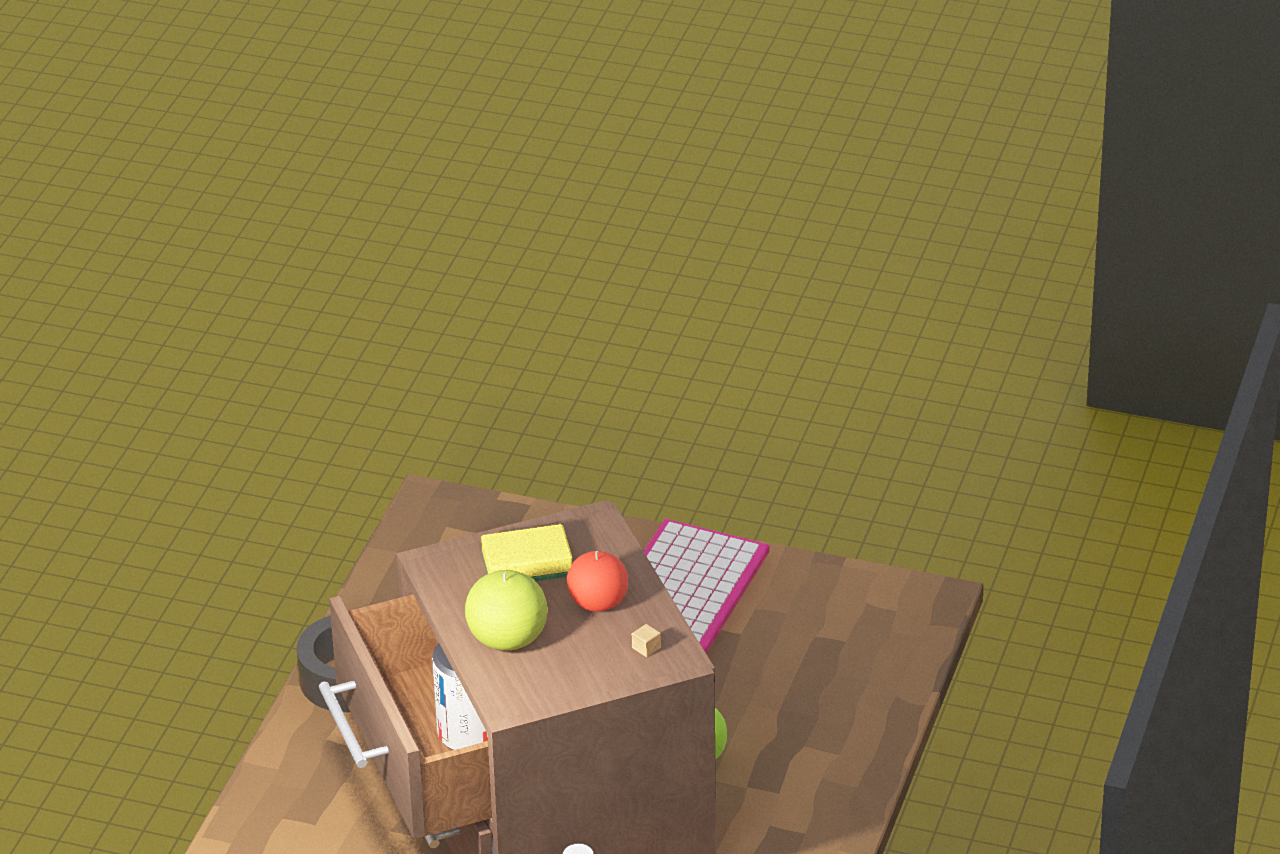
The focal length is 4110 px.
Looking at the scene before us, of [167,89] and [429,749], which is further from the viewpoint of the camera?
[167,89]

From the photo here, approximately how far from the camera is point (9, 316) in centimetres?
618.8

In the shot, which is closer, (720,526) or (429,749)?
(429,749)

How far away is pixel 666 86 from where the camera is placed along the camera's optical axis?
21.834 ft

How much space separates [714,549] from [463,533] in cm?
29.6

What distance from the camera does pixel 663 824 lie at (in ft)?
13.85

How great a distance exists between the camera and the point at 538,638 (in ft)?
13.68

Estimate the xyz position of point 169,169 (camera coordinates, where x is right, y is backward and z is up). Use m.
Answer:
(-0.743, -6.491, 0.407)

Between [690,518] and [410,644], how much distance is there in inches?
58.99

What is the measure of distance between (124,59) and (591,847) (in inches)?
112.60

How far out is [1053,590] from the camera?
222.09 inches

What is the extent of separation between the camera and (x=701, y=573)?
15.314 feet

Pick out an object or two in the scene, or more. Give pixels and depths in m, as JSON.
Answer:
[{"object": "cube", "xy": [646, 640], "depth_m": 4.132}]

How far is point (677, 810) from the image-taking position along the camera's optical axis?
4.22m

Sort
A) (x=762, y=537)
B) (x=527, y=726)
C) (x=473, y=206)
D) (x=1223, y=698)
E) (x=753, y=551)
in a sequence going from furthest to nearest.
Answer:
(x=473, y=206) → (x=762, y=537) → (x=753, y=551) → (x=1223, y=698) → (x=527, y=726)

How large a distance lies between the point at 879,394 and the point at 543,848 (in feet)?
6.34

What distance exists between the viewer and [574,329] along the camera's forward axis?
20.133 ft

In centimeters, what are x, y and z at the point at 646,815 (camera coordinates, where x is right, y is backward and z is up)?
(0.7, -420.5, -39.7)
